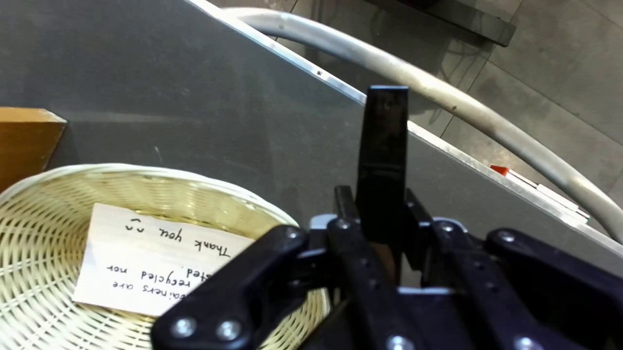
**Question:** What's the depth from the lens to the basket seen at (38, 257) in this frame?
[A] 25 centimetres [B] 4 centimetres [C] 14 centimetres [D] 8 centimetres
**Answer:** A

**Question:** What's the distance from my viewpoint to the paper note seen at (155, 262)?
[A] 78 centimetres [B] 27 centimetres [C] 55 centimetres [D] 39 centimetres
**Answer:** B

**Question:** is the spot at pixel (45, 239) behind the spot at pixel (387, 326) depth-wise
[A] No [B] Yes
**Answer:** B

